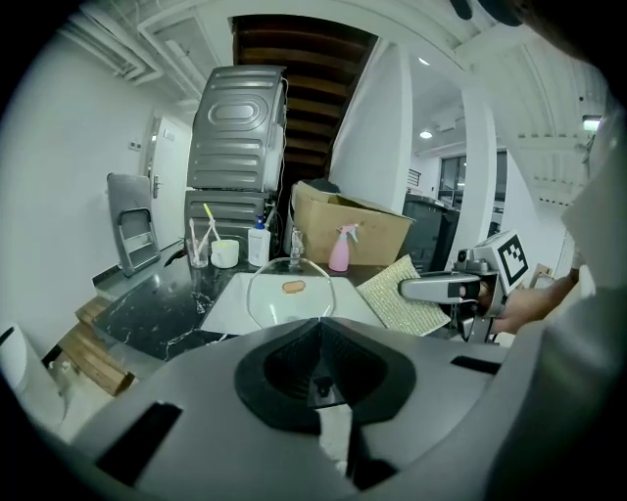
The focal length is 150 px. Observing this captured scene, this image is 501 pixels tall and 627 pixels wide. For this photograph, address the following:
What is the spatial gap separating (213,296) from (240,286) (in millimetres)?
103

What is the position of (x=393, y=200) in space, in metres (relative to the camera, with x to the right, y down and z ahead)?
(0.517, -0.312, 0.889)

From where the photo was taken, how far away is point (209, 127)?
600 mm

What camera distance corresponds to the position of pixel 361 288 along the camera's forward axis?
20.8cm

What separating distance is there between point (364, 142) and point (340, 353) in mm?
1664

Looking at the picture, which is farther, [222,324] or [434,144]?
[434,144]

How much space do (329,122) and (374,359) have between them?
2266mm

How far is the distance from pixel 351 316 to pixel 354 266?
14.22 inches

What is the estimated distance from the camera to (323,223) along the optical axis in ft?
2.038

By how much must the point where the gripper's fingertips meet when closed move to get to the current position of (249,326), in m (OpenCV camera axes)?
(-0.155, 0.125, 0.183)

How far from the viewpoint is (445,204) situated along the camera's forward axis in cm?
100.9

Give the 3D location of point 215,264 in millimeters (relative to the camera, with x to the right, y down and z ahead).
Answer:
(-371, 65, 488)

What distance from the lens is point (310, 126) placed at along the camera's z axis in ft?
5.325

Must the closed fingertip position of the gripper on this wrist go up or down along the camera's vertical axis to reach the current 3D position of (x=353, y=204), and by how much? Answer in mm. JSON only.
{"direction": "up", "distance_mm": 307}

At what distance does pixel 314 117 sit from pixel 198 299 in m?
2.146

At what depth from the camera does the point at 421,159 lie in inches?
126.89

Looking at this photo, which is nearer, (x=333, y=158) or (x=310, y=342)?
(x=310, y=342)

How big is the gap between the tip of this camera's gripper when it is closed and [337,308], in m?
0.315

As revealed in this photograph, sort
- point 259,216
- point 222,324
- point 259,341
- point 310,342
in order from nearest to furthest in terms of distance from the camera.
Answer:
point 259,341
point 310,342
point 222,324
point 259,216

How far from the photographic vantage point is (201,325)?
0.803 feet

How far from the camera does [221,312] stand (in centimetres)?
30.7

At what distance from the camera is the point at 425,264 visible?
121.7cm

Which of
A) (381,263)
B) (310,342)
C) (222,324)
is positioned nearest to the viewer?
(310,342)

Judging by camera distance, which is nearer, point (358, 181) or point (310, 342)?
point (310, 342)

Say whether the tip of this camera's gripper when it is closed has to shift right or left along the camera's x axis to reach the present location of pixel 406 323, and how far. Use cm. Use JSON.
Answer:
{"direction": "right", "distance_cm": 12.1}

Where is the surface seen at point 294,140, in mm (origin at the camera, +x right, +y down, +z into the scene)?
(-293, -1525, 1833)

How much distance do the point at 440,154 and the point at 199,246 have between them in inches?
217.11
